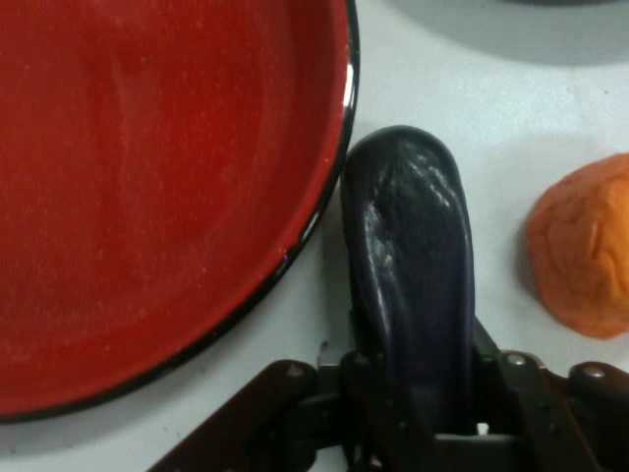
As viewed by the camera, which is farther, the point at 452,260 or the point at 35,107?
the point at 35,107

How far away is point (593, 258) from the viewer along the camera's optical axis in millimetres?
183

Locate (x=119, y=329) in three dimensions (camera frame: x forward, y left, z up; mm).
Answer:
(210, 69, -33)

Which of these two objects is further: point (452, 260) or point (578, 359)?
point (578, 359)

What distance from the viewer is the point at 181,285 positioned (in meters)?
0.214

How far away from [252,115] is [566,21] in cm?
12.9

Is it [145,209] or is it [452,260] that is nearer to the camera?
[452,260]

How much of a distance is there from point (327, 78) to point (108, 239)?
0.099 metres

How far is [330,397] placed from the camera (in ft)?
0.432

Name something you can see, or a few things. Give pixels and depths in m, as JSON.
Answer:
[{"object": "eggplant", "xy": [413, 285], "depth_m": 0.151}, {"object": "orange fruit", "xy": [582, 247], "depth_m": 0.186}]

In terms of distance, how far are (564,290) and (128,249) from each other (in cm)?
15.4

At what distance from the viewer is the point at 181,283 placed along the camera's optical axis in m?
0.214

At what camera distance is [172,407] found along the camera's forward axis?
0.709 feet

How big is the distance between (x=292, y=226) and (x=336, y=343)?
5.1 cm

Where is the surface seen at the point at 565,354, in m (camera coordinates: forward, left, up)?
(0.217, -0.090, -0.043)

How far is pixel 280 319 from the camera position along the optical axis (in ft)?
0.723

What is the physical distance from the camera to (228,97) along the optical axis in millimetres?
227

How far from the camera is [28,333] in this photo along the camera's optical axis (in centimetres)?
21.4
